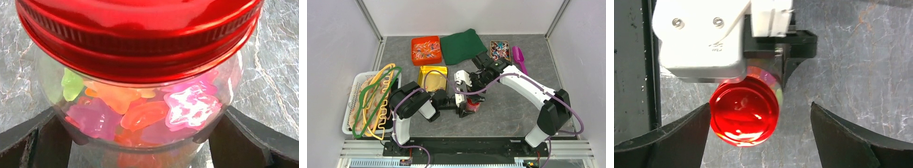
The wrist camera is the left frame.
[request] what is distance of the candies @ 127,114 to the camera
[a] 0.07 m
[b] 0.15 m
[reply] [a]
